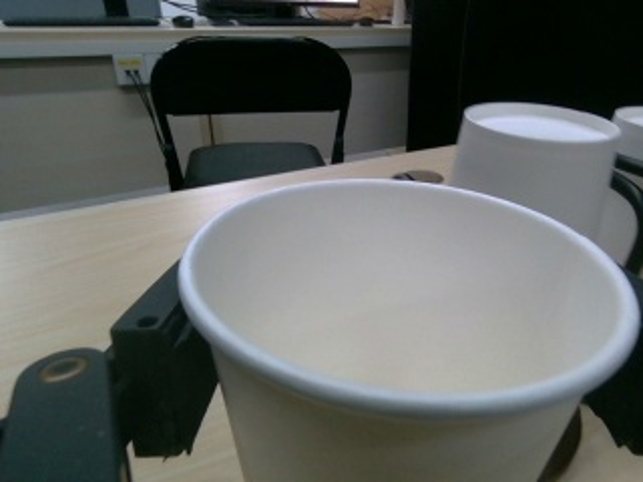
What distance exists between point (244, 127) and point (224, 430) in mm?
1459

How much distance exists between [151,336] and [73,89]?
152.8cm

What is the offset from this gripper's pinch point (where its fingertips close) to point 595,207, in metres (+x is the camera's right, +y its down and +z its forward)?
(0.082, -0.019, 0.037)

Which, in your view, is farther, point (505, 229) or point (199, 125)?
point (199, 125)

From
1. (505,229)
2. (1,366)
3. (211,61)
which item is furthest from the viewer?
(211,61)

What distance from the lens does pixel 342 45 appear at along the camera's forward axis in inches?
62.27

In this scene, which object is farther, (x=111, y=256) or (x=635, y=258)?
(x=111, y=256)

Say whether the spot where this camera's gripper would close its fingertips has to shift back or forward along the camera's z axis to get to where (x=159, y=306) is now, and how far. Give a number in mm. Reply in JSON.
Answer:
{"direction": "back", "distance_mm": 39}

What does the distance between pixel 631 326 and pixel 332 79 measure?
0.99 meters

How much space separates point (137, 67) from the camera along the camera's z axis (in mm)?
1373

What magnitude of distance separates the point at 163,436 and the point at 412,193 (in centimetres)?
6.8

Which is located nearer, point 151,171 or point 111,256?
point 111,256

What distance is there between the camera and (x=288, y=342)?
3.92 inches

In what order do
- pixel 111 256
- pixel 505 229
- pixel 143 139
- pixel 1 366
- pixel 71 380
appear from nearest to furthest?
pixel 71 380, pixel 505 229, pixel 1 366, pixel 111 256, pixel 143 139

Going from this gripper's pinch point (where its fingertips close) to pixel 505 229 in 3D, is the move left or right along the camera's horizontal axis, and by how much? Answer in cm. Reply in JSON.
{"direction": "right", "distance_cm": 2.3}

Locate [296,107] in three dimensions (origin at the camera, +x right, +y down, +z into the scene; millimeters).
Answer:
(-57, -312, 1024)

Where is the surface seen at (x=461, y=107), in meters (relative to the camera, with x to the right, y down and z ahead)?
(0.496, -0.473, 1.516)

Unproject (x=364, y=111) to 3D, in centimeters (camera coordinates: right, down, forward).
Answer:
(17.7, -52.3, 175.3)

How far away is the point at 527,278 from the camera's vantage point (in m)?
0.09

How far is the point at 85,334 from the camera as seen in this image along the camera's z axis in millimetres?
283

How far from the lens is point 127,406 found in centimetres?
7.1

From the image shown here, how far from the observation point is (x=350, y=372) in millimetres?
113

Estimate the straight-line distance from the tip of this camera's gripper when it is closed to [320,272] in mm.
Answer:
20

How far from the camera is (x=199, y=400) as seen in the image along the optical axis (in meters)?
0.08

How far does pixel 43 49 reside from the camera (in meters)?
1.26

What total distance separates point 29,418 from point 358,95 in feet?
5.80

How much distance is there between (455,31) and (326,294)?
151.9 cm
